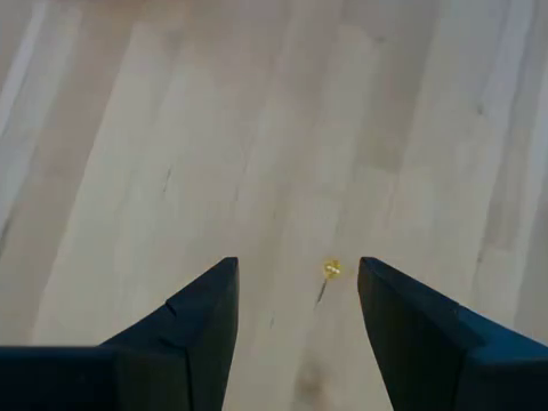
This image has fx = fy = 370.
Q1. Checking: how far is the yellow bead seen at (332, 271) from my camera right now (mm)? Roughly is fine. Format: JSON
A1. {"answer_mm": 367}

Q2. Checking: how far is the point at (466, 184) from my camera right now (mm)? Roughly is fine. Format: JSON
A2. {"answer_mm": 390}

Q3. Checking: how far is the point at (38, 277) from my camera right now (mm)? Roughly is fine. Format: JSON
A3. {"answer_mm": 324}

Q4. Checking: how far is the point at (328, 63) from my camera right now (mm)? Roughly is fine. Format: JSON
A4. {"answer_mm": 386}

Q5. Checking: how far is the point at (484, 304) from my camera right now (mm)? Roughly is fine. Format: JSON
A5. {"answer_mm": 376}

